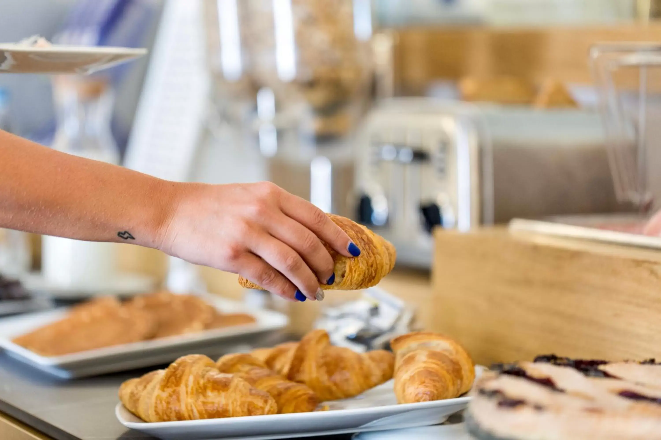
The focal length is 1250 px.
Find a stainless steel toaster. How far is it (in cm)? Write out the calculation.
Pixel: (475, 169)
Edge pixels: (356, 177), (606, 159)
Size in the image = √((606 - 356)² + (177 - 159)²) = 251 px
Physical size ≈ 29.1 cm
Distance = focal length × physical size / size in the image = 1250 × 29.1 / 251 = 144.9 cm
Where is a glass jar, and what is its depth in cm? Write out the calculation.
Pixel: (87, 144)
Edge pixels: (77, 286), (85, 78)
Size in the image = √((85 - 77)² + (286 - 78)²) = 208 px
Physical size ≈ 27.4 cm
Distance = focal length × physical size / size in the image = 1250 × 27.4 / 208 = 164.7 cm
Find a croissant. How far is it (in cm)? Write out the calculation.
Pixel: (193, 394)
Edge pixels: (119, 390), (272, 398)
Size in the image = √((272 - 119)² + (398 - 390)²) = 153 px
Physical size ≈ 11.5 cm
Distance = focal length × physical size / size in the image = 1250 × 11.5 / 153 = 94.0 cm
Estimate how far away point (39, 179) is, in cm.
85.2
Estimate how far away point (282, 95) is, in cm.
156.9
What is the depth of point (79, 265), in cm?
158.0
